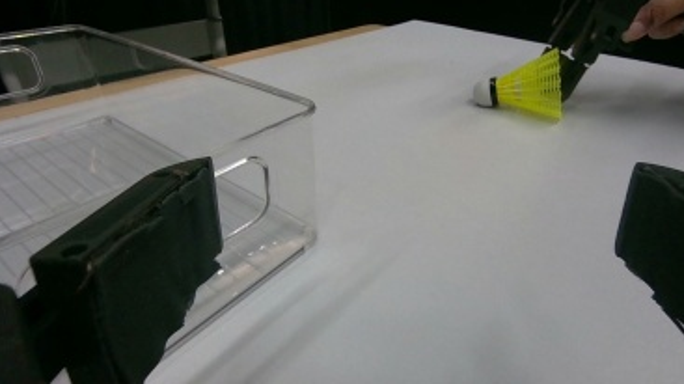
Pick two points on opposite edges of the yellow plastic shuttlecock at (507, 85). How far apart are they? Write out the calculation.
Real span: about 7.6 cm
Edges: (473, 87), (559, 83)
Span in pixels = sqrt((559 - 473)^2 + (87 - 83)^2) = 86 px
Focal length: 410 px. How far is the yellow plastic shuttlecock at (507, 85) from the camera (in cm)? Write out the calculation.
Depth = focal length * real span / span in pixels = 410 * 7.6 / 86 = 36.2 cm
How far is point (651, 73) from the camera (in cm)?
51.4
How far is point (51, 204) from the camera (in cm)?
24.0
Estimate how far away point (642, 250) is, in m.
0.082
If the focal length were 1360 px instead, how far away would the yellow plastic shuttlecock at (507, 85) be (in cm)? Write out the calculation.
Depth = focal length * real span / span in pixels = 1360 * 7.6 / 86 = 120.2 cm
